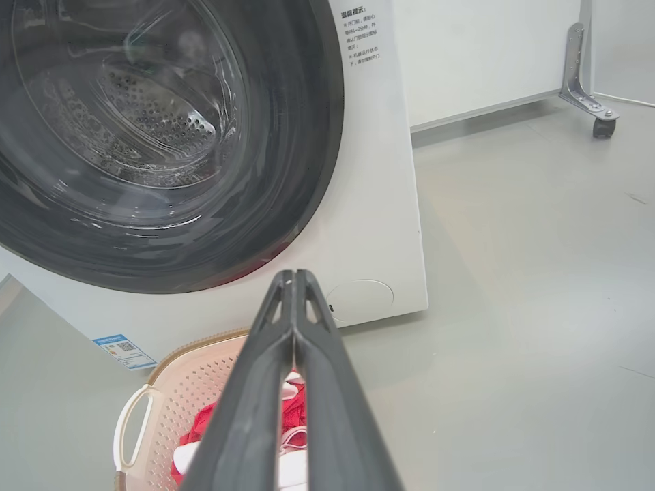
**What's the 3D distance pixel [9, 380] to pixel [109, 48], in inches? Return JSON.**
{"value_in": 36.5}

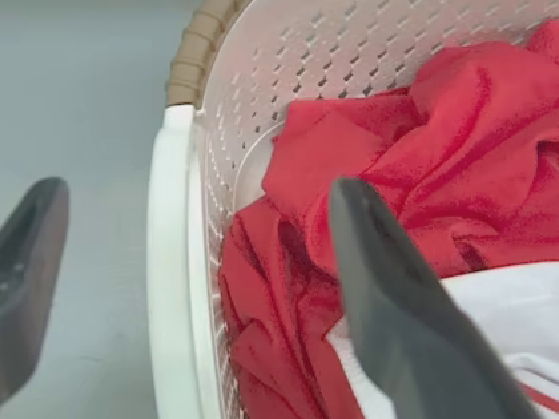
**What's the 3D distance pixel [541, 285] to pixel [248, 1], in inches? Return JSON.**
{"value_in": 5.5}

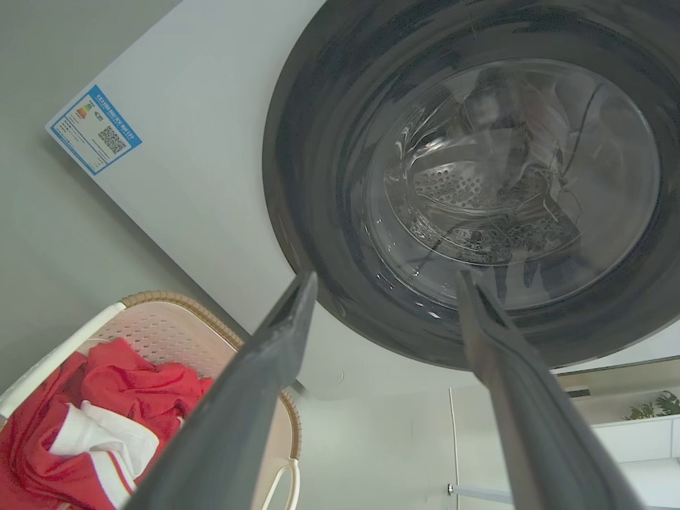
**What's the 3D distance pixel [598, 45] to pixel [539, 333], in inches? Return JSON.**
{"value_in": 13.0}

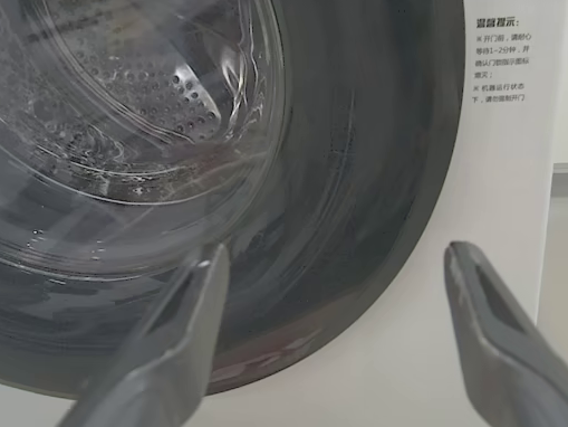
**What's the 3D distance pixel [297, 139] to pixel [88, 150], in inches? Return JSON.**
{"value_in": 6.5}

